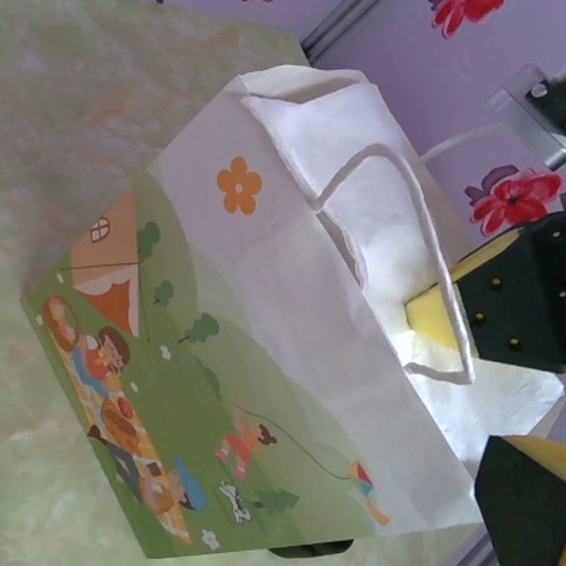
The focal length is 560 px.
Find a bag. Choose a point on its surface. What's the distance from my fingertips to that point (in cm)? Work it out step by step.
Where the fingertips would meet: at (206, 426), depth ≈ 9.5 cm
Bag: at (252, 414), depth ≈ 28.0 cm
Forward = object depth − fingertip depth = 28.0 − 9.5 = 18.5 cm
Right of the fingertips ≈ 2.5 cm
Down from the fingertips ≈ 5.2 cm
Distance = √(forward² + right² + down²) = √(18.5² + 2.5² + 5.2²) = 19.4 cm
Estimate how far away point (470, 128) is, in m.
0.753
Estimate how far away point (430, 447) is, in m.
0.218
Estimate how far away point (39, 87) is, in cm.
52.6
